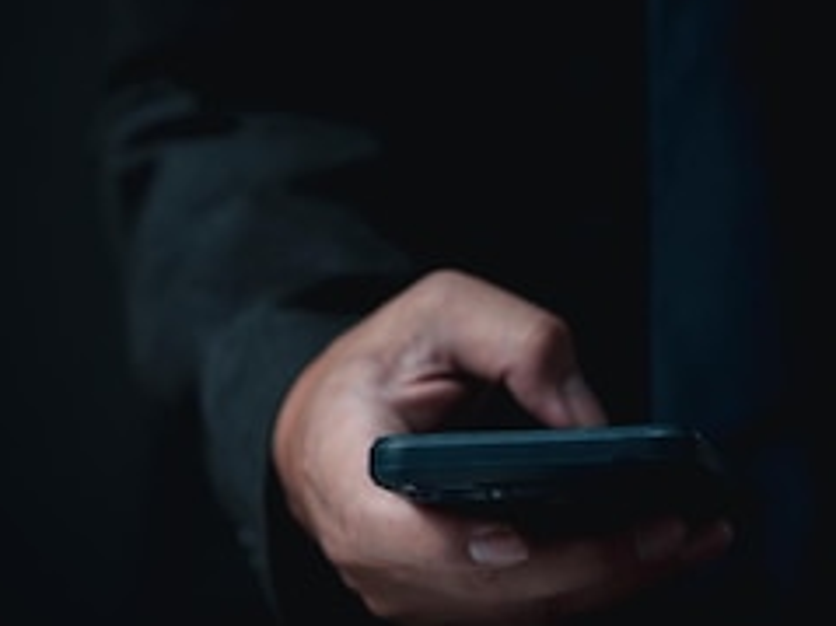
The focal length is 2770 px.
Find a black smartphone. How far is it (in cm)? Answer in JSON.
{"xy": [557, 473], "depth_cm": 71.6}
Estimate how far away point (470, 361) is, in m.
0.90
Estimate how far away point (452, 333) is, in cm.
89.9
